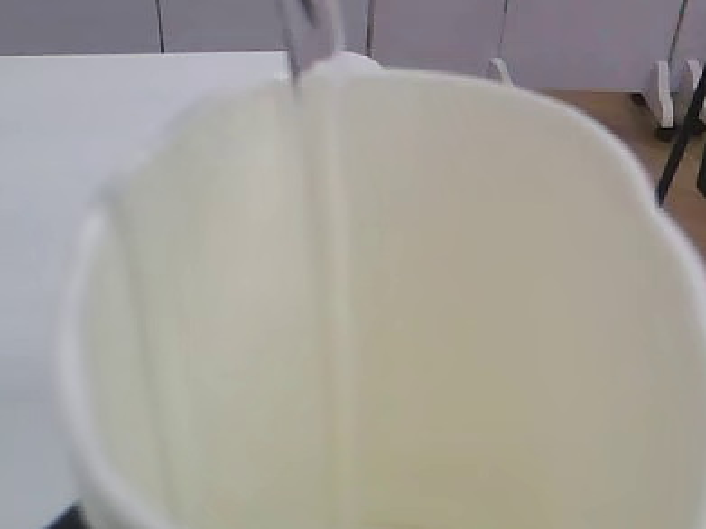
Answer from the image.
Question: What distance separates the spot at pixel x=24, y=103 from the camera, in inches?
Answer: 17.5 inches

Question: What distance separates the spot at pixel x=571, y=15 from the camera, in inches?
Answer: 78.1 inches

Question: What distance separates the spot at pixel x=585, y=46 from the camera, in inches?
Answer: 80.5 inches

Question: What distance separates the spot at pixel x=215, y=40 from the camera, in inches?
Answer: 65.4 inches

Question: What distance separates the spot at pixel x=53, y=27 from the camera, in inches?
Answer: 61.3 inches

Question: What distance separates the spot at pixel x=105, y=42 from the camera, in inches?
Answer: 62.9 inches

